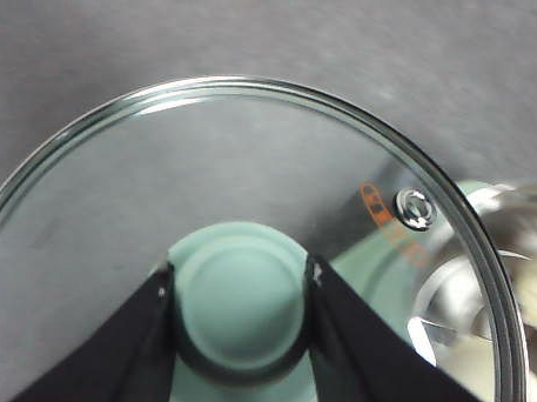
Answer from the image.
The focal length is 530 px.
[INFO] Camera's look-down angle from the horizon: 68°
